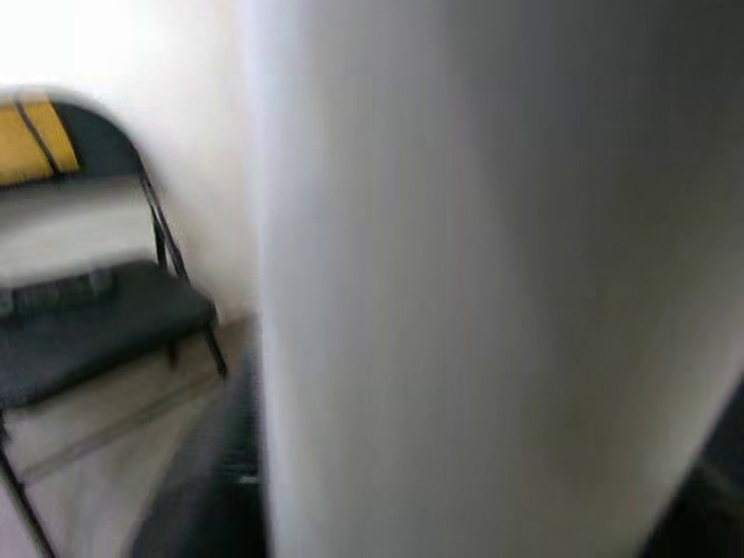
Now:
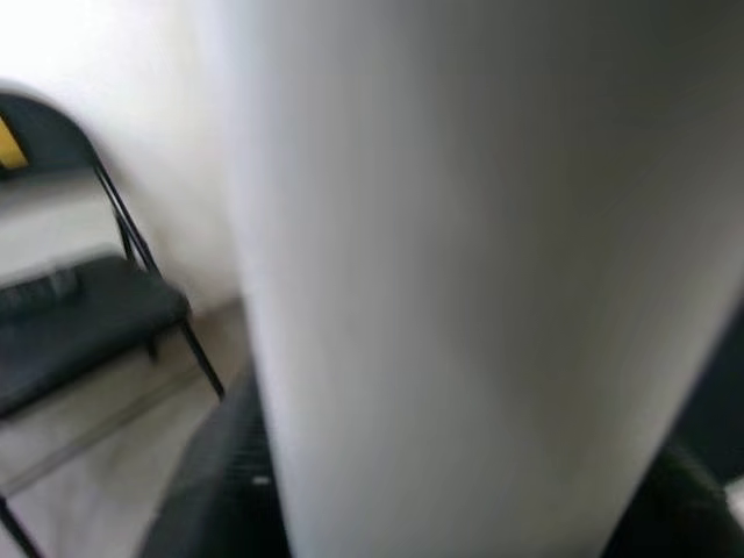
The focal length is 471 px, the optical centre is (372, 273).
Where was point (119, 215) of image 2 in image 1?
[156, 221]
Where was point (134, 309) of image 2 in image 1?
[162, 312]
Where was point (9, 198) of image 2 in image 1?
[59, 198]
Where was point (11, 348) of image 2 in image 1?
[45, 339]
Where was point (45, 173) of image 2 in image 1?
[94, 178]
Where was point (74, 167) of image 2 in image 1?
[121, 174]
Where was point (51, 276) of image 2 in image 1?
[90, 274]
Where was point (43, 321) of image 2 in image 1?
[77, 316]
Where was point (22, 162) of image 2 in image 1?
[74, 166]
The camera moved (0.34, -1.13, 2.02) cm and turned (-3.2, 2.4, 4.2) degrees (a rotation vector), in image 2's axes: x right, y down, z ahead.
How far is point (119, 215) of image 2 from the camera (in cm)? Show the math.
In image 1: (156, 221)
Lens distortion: small
Without the rotation = (156, 221) rotated by (3.2, -2.4, -4.2) degrees = (126, 210)
Parallax in x = 126 - 119 = 7 px, too small to triangulate
Depth by eye ~ 91.3 cm
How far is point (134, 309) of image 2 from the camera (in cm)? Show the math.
In image 1: (162, 312)
Lens distortion: small
Without the rotation = (162, 312) rotated by (3.2, -2.4, -4.2) degrees = (141, 302)
Parallax in x = 141 - 134 = 7 px, too small to triangulate
Depth by eye ~ 82.4 cm
